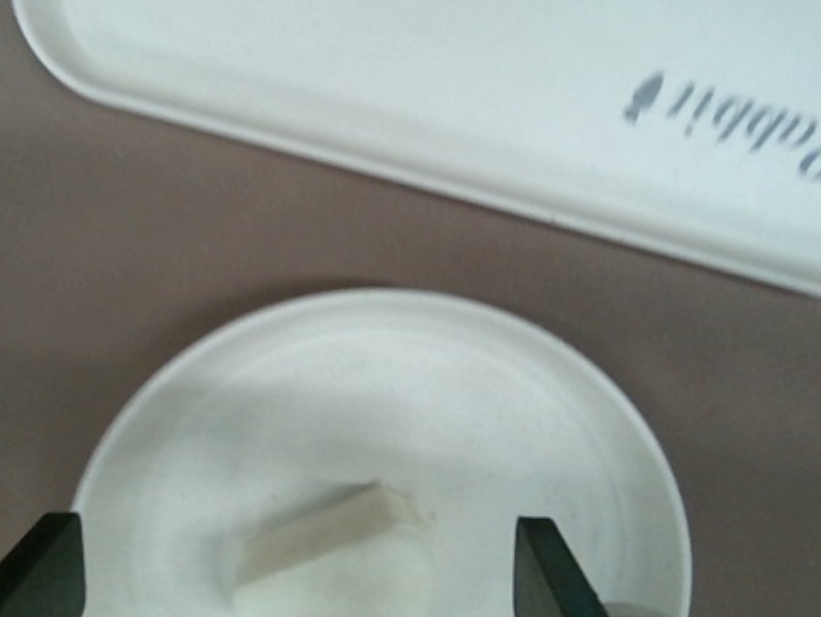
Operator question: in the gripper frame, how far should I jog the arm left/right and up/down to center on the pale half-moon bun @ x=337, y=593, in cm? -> 0.8 centimeters to the right, 3.5 centimeters down
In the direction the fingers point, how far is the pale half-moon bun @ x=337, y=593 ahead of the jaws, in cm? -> Approximately 5.0 centimeters
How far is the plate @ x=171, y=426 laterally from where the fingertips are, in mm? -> 45 millimeters to the left
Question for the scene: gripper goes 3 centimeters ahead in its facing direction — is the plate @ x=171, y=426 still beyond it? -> Yes
